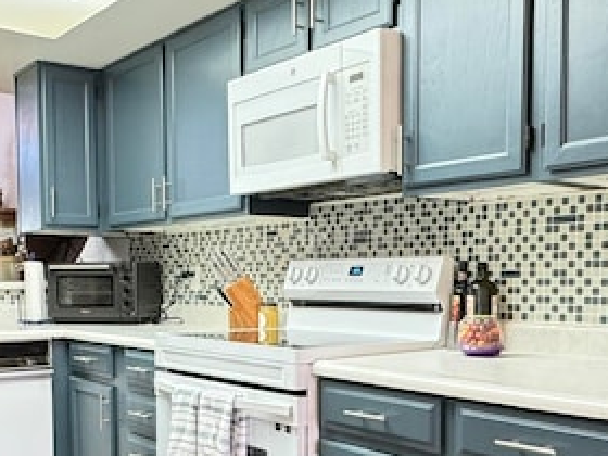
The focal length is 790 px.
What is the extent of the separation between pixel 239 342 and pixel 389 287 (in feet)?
1.76

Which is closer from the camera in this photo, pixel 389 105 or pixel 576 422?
pixel 576 422

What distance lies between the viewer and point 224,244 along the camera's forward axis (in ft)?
11.9

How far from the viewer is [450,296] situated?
245cm

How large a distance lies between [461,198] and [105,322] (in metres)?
1.95

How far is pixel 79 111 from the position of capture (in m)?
3.91

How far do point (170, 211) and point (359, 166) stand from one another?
4.11 ft

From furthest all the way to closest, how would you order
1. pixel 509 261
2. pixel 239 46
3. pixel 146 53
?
pixel 146 53 > pixel 239 46 > pixel 509 261

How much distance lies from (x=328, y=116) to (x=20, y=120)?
2.20m

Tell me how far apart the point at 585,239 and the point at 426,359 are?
555mm

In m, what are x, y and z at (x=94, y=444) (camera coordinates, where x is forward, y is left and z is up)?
(3.21, 0.88, -0.91)

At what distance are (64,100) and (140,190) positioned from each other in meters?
0.65

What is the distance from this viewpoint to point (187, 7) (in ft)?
10.1

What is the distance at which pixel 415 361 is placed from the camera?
6.77 ft

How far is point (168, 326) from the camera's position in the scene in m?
3.64

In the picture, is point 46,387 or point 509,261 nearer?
point 509,261

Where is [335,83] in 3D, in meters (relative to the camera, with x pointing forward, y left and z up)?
(2.44, -0.09, 0.42)

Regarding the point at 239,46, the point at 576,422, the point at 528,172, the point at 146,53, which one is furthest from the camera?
the point at 146,53

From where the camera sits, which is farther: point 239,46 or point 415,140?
point 239,46

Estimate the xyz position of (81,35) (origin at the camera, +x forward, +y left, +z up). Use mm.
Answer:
(3421, 928, 784)

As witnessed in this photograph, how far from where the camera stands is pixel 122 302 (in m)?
3.73

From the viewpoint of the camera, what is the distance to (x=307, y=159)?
2532 millimetres

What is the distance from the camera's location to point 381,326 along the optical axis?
2.59 meters
